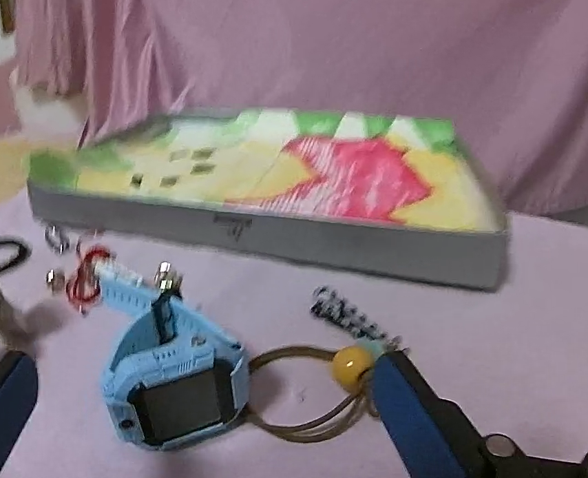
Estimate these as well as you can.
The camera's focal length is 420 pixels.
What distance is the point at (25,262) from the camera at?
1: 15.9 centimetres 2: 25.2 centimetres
2
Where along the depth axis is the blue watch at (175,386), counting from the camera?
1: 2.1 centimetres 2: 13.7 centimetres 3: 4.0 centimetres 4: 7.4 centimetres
2
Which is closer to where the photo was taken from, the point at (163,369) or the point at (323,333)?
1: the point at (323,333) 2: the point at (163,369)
2
